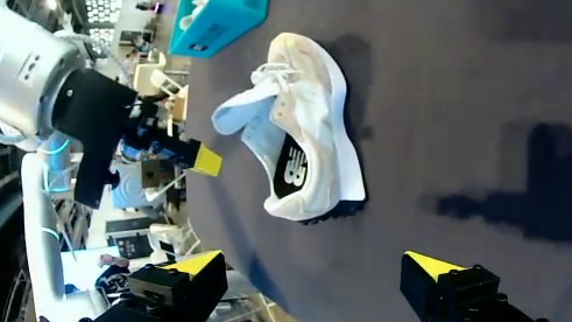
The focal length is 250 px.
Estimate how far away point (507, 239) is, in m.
0.190
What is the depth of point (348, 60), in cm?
32.5
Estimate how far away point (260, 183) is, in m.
0.503
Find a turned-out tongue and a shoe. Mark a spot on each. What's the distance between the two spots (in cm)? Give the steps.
Turned-out tongue: at (238, 107), depth ≈ 26.7 cm
Shoe: at (304, 130), depth ≈ 26.9 cm
Difference in the image plane ≈ 8.1 cm
Depth difference = 26.9 - 26.7 = 0.2 cm
Straight-line distance = √(difference in the image plane² + depth difference²) = √(8.1² + 0.2²) = 8.1 cm
